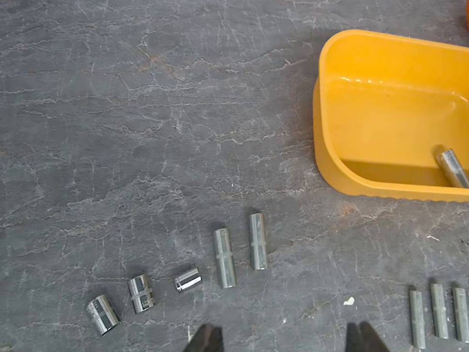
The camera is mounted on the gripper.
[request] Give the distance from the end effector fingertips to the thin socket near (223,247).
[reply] 20.6 cm
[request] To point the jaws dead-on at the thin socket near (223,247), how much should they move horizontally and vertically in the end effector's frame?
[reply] left 5.3 cm; down 11.5 cm
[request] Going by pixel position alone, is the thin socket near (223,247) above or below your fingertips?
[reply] above
